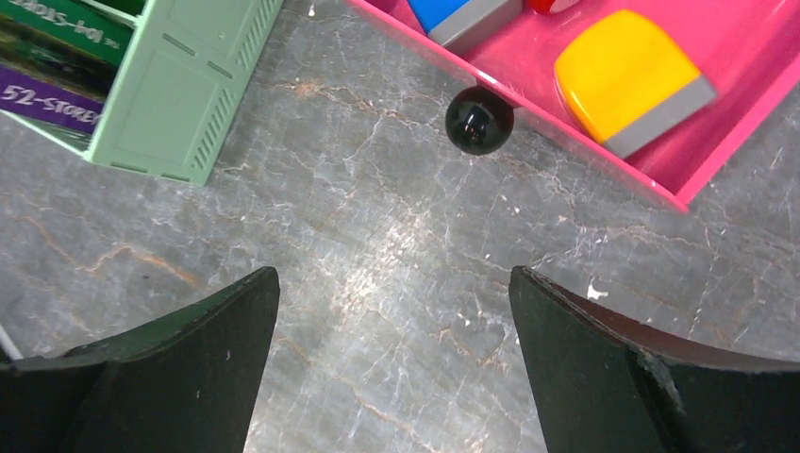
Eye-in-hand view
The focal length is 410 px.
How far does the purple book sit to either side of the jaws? 18.1 cm left.
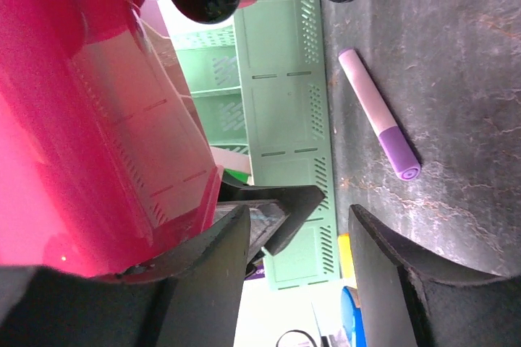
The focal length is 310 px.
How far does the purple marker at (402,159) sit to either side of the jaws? 5.3 cm right.
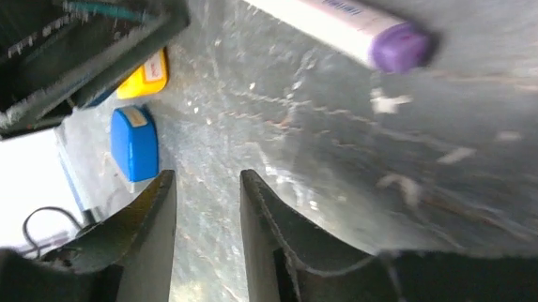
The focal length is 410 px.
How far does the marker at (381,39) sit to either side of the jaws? 4.3 cm right.
